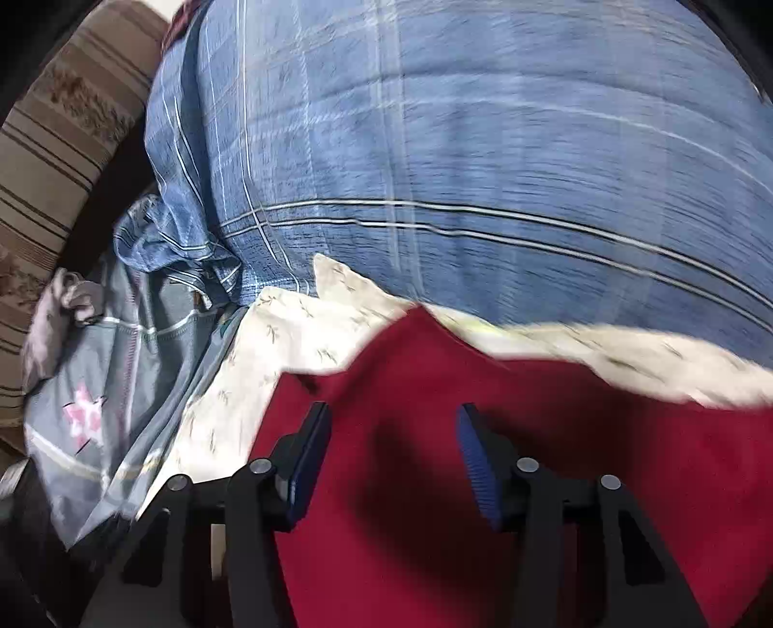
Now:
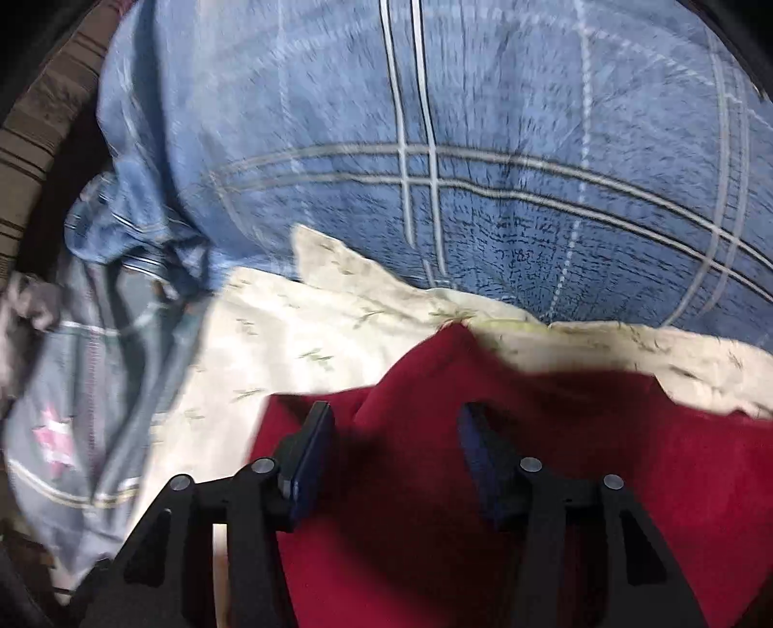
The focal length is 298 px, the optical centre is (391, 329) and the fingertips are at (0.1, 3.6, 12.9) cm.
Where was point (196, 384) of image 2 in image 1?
[228, 373]
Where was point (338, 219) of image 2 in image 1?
[347, 251]
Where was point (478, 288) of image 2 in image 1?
[447, 303]
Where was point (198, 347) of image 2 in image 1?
[231, 346]
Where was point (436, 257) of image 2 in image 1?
[415, 280]
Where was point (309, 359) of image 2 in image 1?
[320, 353]
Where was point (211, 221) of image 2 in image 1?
[247, 246]
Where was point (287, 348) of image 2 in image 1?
[302, 346]
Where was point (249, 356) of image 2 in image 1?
[273, 352]
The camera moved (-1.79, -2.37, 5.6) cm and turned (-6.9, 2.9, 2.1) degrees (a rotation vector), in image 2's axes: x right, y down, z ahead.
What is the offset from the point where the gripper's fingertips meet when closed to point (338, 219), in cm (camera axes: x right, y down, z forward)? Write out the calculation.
Match in image 1: (347, 251)
Lens distortion: too large to triangulate
Depth: about 15.6 cm
Right of the camera: about -2.9 cm
Down from the camera: about -6.1 cm
Offset = (right, down, depth) - fingertips = (-2.9, -6.1, 15.6) - (0.1, 3.6, 12.9) = (-3.0, -9.7, 2.7) cm
Would the fingertips close on that exact spot? no
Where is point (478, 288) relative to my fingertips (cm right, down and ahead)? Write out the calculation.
Match in image 1: (447, 303)
Lens distortion: small
Without the rotation = (447, 303) rotated by (6.9, -2.9, -2.1) degrees = (431, 265)
Disparity in x = 431 - 478 = -47 px
Pixels from centre = 431 - 391 = 40 px
Depth = (focal length * move right - pixels from centre * move ahead) / disparity = (298 * (-1.79) - 40 * 5.6) / (-47) = (-533.42 - 224) / (-47) = -757.42 / (-47) = 16.1 cm
Right of the camera: about 4.9 cm
Down from the camera: about -2.3 cm
Offset = (right, down, depth) - fingertips = (4.9, -2.3, 16.1) - (0.1, 3.6, 12.9) = (4.8, -5.9, 3.2) cm
Would the fingertips close on that exact spot? no
